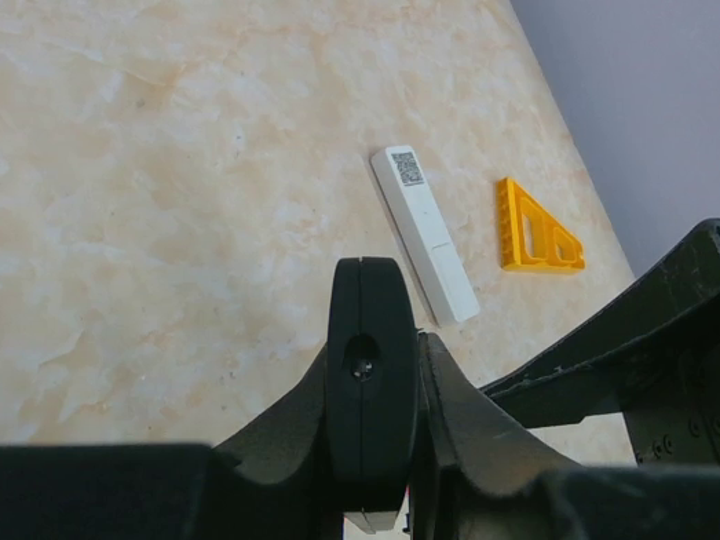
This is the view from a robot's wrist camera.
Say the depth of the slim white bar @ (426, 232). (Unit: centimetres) Roughly 46.8 cm
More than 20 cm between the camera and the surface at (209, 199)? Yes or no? Yes
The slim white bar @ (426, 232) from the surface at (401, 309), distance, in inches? Roughly 14.9 in
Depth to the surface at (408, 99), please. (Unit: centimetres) Roughly 54.5 cm
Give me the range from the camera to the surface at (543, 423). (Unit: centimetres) Roughly 21.5 cm
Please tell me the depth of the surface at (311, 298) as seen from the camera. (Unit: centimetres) Roughly 40.2 cm
